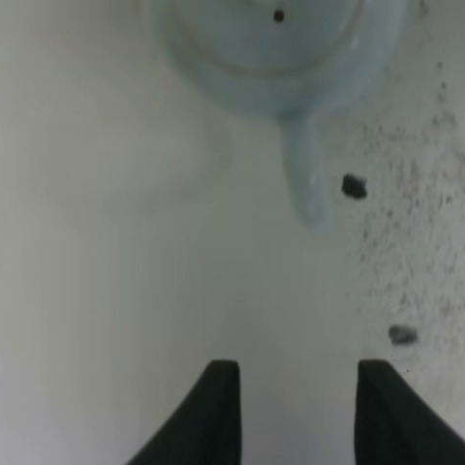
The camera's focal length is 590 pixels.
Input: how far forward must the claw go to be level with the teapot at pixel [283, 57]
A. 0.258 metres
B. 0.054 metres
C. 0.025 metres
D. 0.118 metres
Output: D.
